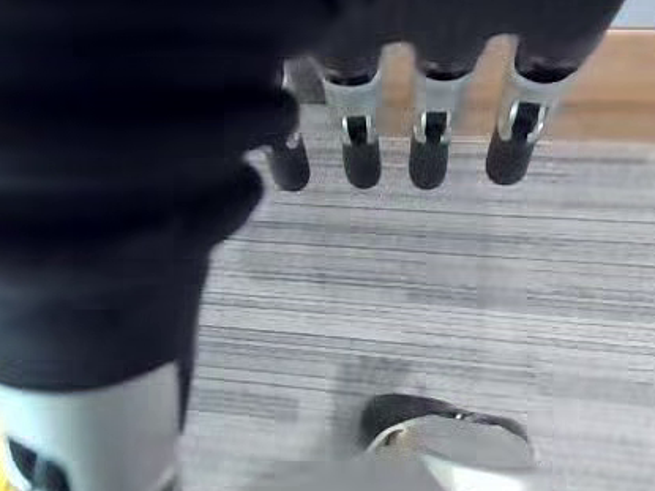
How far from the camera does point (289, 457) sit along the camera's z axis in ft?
1.932

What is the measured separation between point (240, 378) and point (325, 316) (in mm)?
133

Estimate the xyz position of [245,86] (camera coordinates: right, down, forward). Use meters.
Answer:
(-0.008, -0.016, 0.052)

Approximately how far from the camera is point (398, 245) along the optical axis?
2.237 ft

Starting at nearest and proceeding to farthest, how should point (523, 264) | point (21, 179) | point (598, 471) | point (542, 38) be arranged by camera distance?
point (21, 179)
point (542, 38)
point (598, 471)
point (523, 264)

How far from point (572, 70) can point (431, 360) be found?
52.8 centimetres

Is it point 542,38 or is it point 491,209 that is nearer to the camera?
point 542,38

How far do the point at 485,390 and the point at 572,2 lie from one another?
583 millimetres

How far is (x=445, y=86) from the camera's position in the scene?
0.122 metres

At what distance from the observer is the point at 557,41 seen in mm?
85

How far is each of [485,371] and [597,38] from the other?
0.552 m

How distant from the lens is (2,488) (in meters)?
0.413

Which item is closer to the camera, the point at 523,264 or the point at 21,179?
the point at 21,179

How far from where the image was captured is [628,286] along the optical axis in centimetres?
61.4

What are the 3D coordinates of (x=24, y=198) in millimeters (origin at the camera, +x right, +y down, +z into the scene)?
(-25, -4, 44)

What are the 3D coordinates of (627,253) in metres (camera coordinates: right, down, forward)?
(0.390, 0.010, 0.631)

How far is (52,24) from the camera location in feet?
0.132

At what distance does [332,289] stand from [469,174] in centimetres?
25.9

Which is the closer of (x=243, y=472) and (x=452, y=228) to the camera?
(x=243, y=472)

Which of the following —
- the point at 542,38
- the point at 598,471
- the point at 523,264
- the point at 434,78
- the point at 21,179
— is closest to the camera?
the point at 21,179

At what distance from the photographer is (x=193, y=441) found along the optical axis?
61.4 centimetres

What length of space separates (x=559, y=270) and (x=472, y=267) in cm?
11.0

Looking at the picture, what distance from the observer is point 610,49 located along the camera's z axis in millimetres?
560
